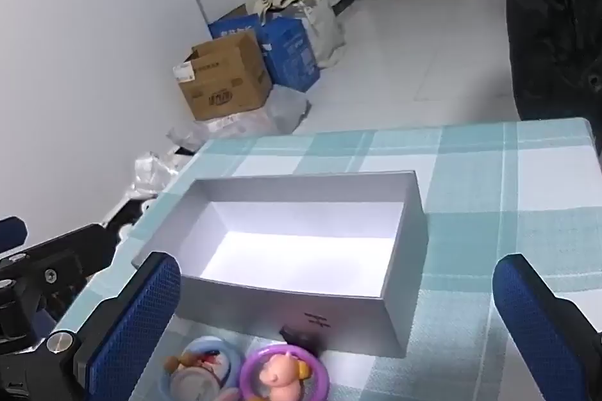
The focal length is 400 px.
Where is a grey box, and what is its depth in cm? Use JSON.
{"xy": [322, 256], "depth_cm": 28.7}
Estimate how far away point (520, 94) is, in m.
0.51
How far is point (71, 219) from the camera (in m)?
0.95
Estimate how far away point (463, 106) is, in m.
1.20
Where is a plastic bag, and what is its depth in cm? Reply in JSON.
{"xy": [280, 114], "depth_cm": 128.3}
